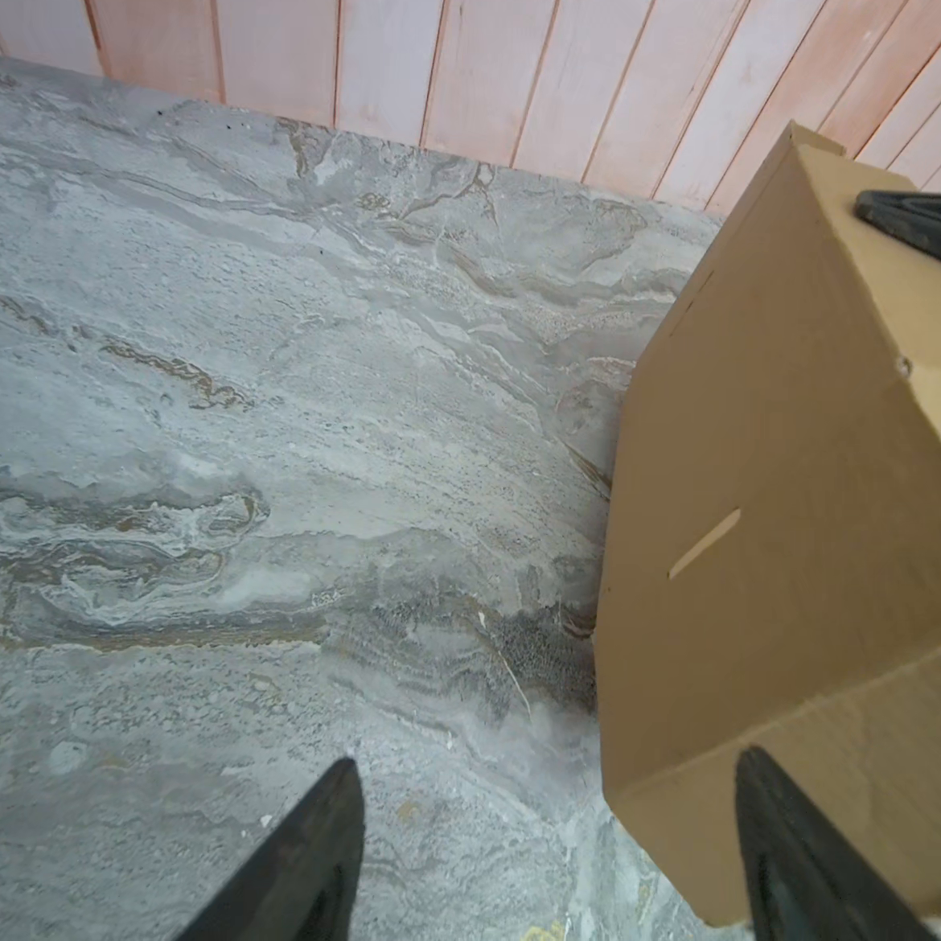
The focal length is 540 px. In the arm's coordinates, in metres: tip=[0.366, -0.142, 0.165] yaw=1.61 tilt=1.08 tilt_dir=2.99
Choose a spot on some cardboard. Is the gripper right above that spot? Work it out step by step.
Cardboard: pixel (851, 480)
Spot straight below the gripper: (410, 829)
Offset right in the image ≈ 0.069 m
Offset up in the image ≈ 0.060 m
Image right, in the arm's axes = (cos(yaw), sin(yaw)) = (cos(1.61), sin(1.61)) = (-0.039, 0.999)
Image up, in the arm's axes = (-sin(yaw), cos(yaw)) = (-0.999, -0.039)
Move = offset right * image right + offset up * image up = 0.069 * (-0.039, 0.999) + 0.060 * (-0.999, -0.039) = (-0.063, 0.067) m
New position = tip + move = (0.366, -0.142) + (-0.063, 0.067) = (0.303, -0.075) m
Length of the move = sqrt((-0.063)^2 + 0.067^2) = 0.092 m
Lined up (within 0.02 m)? 0.092 >= 0.02, so no
